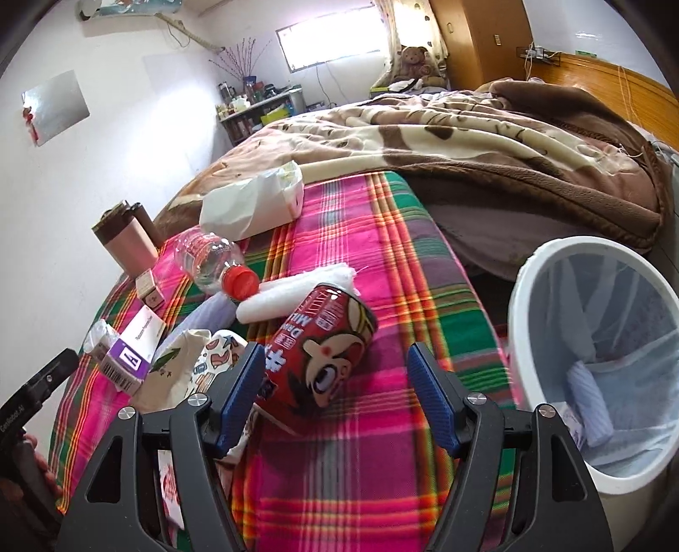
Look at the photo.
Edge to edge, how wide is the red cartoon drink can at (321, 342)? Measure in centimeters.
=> 4.7 cm
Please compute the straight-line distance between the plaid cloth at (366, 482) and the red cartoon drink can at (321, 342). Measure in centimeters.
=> 8.6 cm
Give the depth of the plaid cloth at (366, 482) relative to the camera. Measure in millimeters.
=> 113 mm
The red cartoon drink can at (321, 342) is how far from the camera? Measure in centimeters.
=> 13.6 cm
